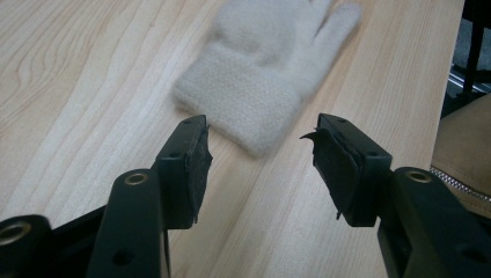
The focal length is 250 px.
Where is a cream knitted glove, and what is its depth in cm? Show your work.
Location: (258, 71)
Endpoints: (214, 24), (317, 87)
Span in the image = sqrt((317 - 214)^2 + (87 - 24)^2) = 121 px
True span: about 8.6 cm
Distance from the camera = focal length * true span / span in the image = 250 * 8.6 / 121 = 17.8 cm
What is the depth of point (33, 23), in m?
0.178
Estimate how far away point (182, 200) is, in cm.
7.9
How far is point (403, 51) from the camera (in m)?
0.218
